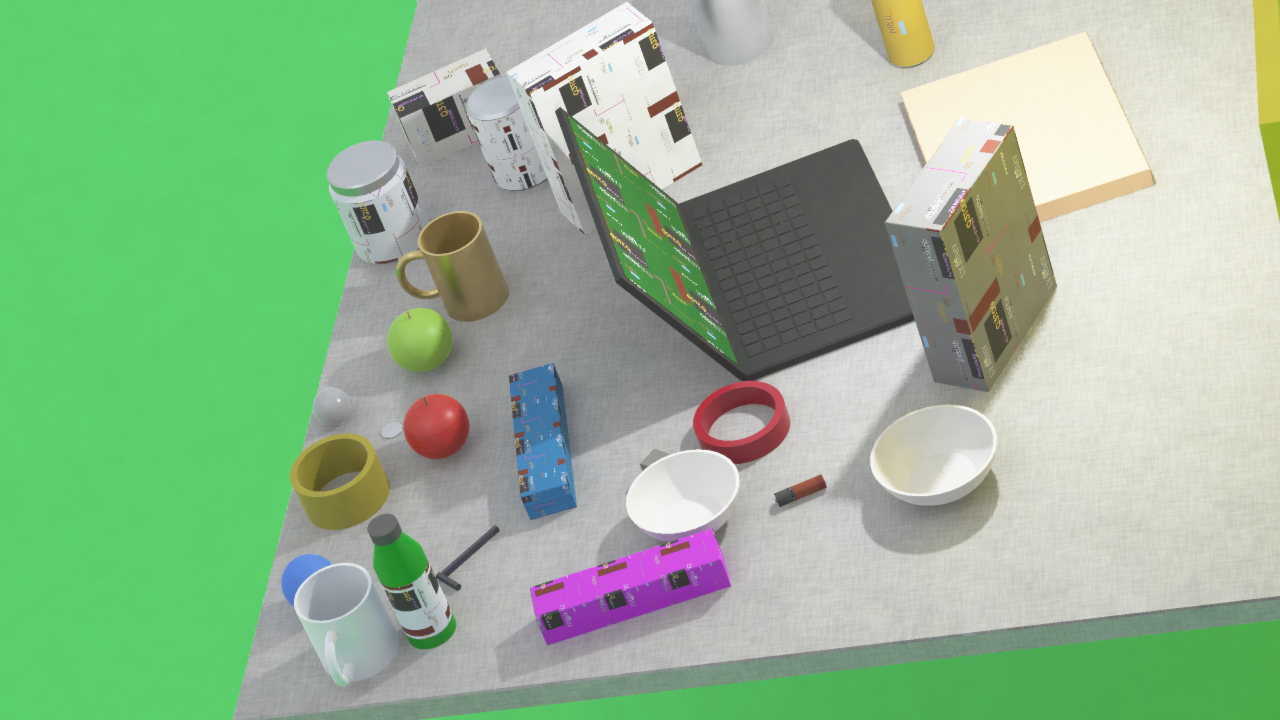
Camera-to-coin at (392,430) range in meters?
The depth is 3.48 m.
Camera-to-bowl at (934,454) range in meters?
The depth is 3.22 m.
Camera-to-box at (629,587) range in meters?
The depth is 3.15 m.
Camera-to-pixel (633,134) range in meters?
The depth is 3.60 m.
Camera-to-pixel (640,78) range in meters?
The depth is 3.57 m.
